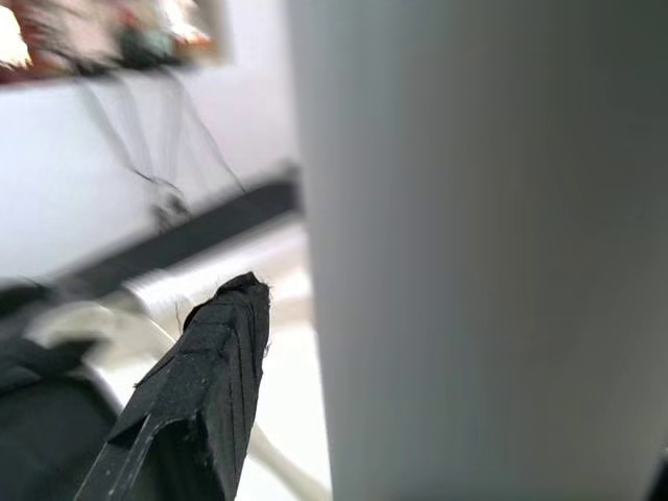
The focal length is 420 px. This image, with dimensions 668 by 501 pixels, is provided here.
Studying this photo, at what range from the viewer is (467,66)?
0.114 feet

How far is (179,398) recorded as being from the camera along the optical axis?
65mm

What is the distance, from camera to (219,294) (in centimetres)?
9.8

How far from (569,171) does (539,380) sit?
0.02 m

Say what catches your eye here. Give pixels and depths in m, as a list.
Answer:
- leg [469, 261]: 0.041 m

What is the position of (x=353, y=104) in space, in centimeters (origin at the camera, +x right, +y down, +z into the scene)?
(0.3, -2.0, 5.9)

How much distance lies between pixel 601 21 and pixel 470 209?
0.02m

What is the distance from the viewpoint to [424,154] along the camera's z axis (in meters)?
0.04

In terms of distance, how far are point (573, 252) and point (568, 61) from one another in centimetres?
1.6

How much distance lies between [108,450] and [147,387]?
0.034 feet

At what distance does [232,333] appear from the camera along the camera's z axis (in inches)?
3.11

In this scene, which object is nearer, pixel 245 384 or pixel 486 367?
pixel 486 367

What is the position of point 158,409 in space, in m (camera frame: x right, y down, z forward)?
(-0.027, 0.025, 0.064)

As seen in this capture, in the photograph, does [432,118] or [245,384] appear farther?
[245,384]

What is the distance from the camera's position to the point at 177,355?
74 millimetres

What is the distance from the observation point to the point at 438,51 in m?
0.04

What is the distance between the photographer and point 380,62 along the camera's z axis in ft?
0.18

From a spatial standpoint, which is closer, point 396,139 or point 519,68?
point 519,68
